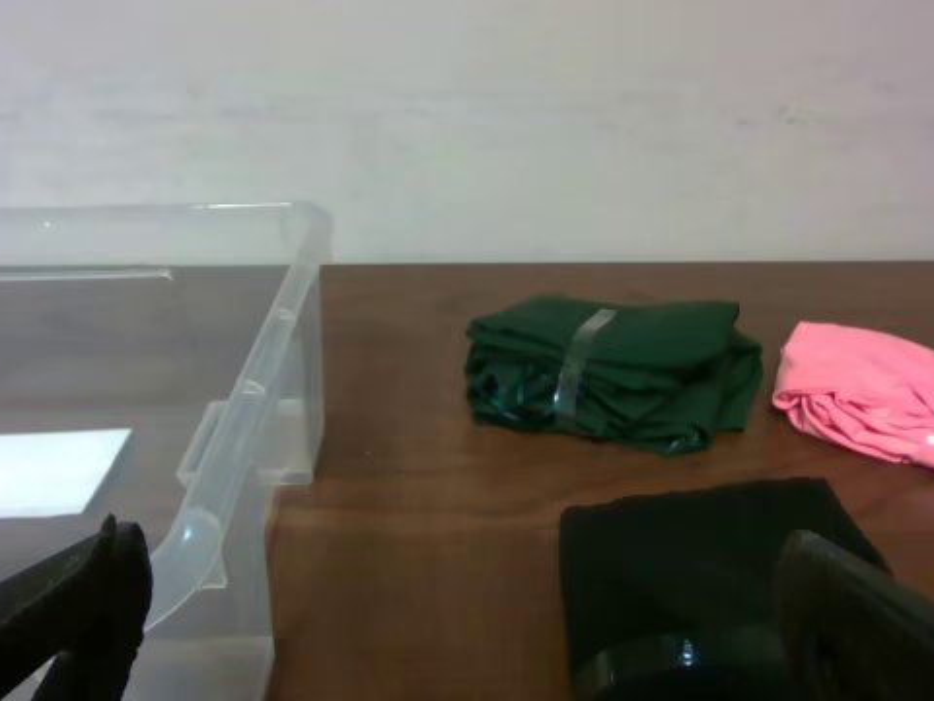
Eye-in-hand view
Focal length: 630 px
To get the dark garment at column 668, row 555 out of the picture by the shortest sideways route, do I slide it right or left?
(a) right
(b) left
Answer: a
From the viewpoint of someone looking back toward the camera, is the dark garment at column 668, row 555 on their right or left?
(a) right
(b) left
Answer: b
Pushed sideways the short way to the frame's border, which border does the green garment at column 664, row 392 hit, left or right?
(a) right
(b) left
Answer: a
